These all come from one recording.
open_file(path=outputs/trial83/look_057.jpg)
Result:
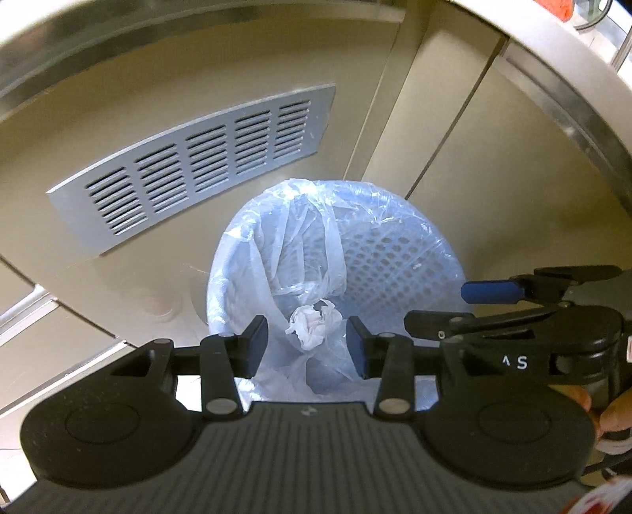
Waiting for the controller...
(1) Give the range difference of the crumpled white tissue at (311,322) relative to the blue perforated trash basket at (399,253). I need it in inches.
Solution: 3.7
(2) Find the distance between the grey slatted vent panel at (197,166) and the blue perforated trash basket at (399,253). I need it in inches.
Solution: 9.0
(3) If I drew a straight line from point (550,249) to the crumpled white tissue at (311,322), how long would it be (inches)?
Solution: 12.6
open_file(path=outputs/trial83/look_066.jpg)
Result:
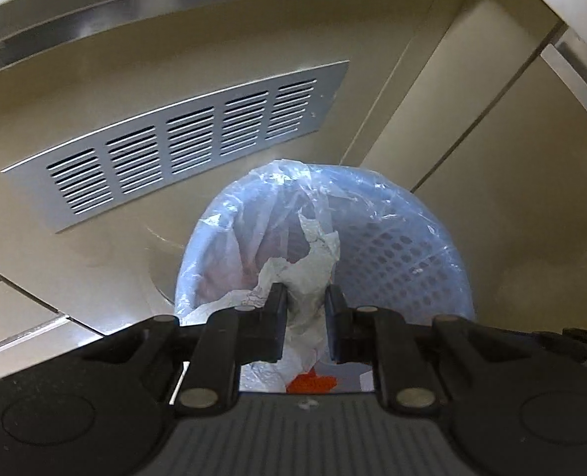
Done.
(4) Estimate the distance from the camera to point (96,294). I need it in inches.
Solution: 13.7
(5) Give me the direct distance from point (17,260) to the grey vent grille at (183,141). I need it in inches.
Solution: 6.2
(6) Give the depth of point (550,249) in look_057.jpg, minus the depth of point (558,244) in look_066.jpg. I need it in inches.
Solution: -1.5
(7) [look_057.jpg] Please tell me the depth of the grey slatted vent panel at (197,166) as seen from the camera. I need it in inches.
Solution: 8.0
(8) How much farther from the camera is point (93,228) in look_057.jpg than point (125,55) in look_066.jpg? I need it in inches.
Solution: 1.4
